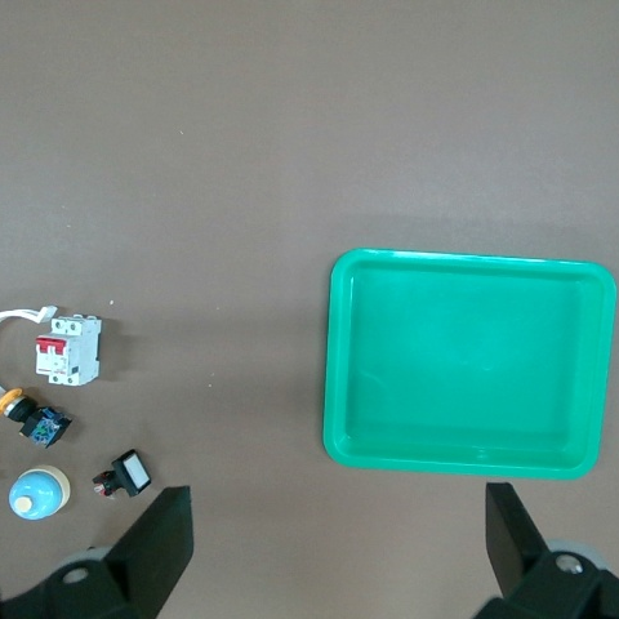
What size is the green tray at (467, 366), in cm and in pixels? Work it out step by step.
True span ~ 33.0 cm
Edges: (328, 356), (607, 373)
Span in the image = sqrt((607 - 328)**2 + (373 - 356)**2) = 280 px
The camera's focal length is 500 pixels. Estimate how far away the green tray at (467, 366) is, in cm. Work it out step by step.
Depth = focal length * true span / span in the image = 500 * 33.0 / 280 = 58.9 cm
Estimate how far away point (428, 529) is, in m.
0.636
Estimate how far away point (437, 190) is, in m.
0.590
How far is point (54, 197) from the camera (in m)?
0.601
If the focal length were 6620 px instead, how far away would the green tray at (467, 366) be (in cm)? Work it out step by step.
Depth = focal length * true span / span in the image = 6620 * 33.0 / 280 = 780.2 cm
